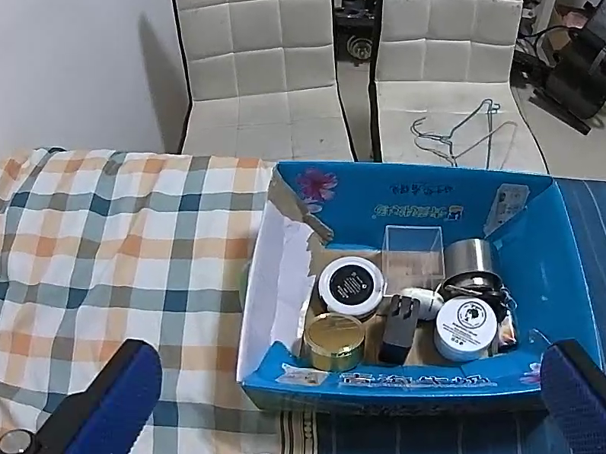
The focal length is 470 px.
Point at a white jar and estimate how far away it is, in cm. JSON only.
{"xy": [464, 325], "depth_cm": 47.7}
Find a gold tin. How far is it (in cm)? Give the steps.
Location: (333, 342)
Endpoints: (302, 338), (365, 347)
Size in pixels = sqrt((365 - 302)**2 + (347 - 338)**2) = 64 px
Physical size ~ 6.3 cm
Distance = focal length * physical size / size in pixels = 470 * 6.3 / 64 = 46.3 cm
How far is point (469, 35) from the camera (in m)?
1.151
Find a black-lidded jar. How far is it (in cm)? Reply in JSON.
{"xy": [350, 285], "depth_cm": 51.5}
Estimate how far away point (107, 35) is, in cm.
94.4
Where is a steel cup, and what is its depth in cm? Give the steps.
Location: (470, 262)
Endpoints: (472, 294), (474, 238)
Size in pixels = sqrt((474 - 472)**2 + (294 - 238)**2) = 56 px
Physical size ~ 6.2 cm
Distance = focal length * physical size / size in pixels = 470 * 6.2 / 56 = 52.0 cm
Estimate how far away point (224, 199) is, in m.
0.616
